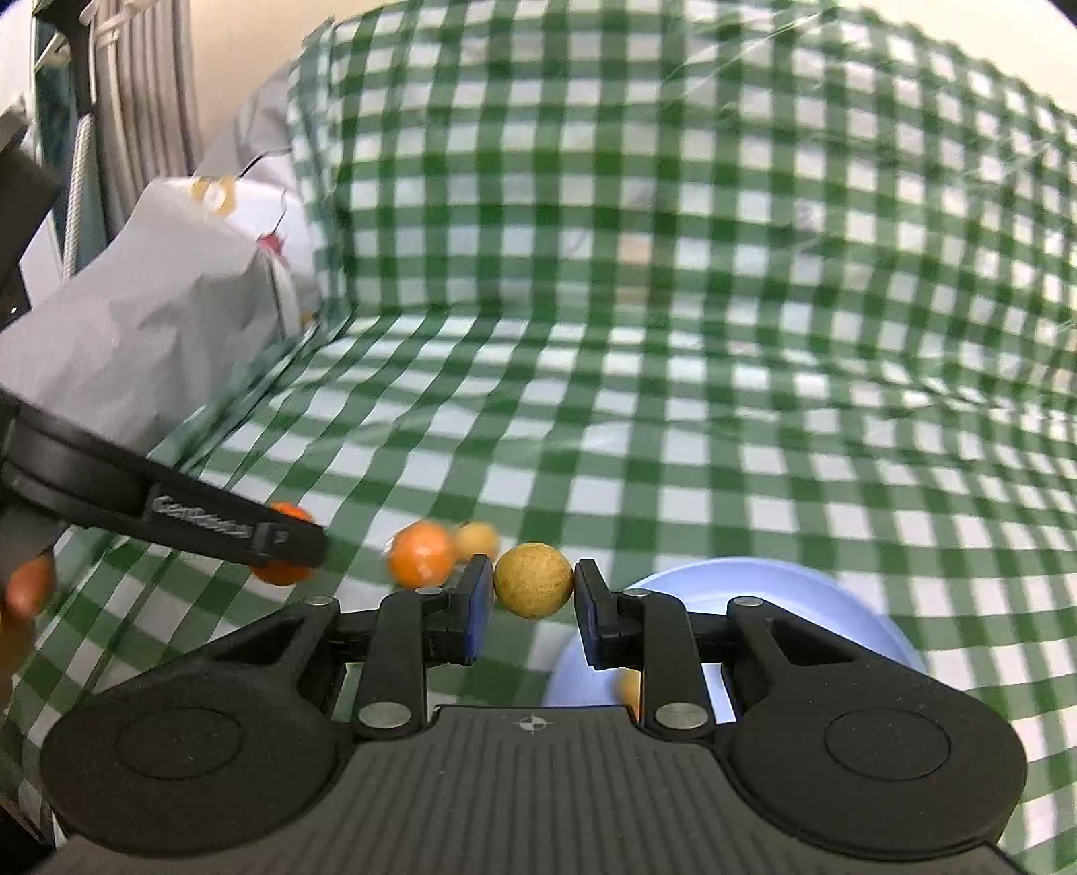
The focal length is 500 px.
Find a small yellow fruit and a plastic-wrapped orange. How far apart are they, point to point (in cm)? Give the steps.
Small yellow fruit: pixel (532, 575), depth ≈ 13.3 cm
Plastic-wrapped orange: pixel (421, 554), depth ≈ 27.2 cm
Offset in the image plane ≈ 6.7 cm
Depth offset = 27.2 - 13.3 = 13.9 cm
Straight-line distance = √(offset in the image plane² + depth offset²) = √(6.7² + 13.9²) = 15.4 cm
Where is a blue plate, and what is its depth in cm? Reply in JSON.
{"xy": [708, 584], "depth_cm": 25.9}
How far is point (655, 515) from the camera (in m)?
0.325
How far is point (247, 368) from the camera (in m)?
0.443
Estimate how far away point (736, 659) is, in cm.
8.2
